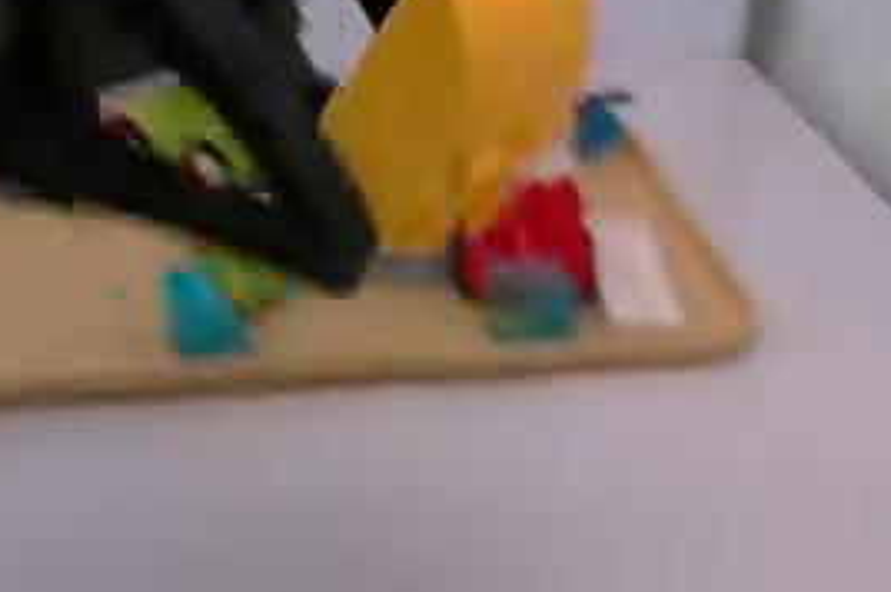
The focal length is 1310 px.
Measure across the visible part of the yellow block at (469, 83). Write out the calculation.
Real size: about 3.4 cm
Edge pixels: (390, 13), (544, 149)
Size in pixels = sqrt((544 - 390)^2 + (149 - 13)^2) = 205 px
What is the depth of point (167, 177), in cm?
22.0
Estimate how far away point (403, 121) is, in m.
0.201
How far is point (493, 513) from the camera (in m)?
0.463
